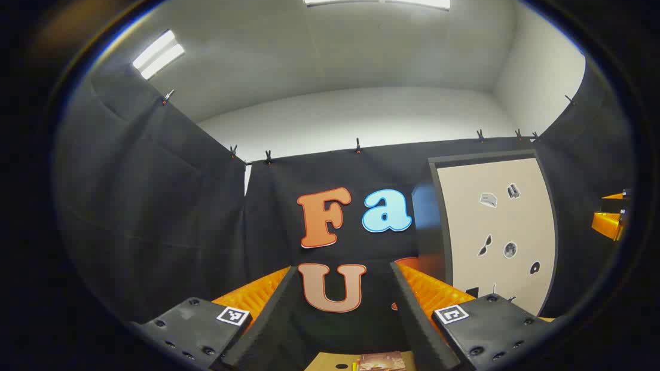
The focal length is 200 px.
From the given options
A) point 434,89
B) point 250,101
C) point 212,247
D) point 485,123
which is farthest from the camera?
point 250,101

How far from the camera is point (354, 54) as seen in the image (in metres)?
1.496

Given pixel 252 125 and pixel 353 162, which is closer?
pixel 353 162

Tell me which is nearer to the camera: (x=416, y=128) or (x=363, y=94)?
(x=416, y=128)

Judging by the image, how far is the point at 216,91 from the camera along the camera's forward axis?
1.790m

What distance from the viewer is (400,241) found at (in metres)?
0.730

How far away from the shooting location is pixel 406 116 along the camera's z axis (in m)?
1.660

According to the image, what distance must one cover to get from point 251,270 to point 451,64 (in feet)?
9.155

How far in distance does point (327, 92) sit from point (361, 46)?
2.497 ft

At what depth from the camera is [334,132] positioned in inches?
68.29

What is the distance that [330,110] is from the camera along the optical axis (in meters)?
1.849

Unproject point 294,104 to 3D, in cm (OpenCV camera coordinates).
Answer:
(-42.4, -104.7, 199.5)

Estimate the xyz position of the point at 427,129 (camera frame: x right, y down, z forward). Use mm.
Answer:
(916, -592, 1560)

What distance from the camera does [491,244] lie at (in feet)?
0.933

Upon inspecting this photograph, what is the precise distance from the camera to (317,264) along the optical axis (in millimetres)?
773

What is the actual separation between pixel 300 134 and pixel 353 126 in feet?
1.701

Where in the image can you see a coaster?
[382,370]

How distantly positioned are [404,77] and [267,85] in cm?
162.5
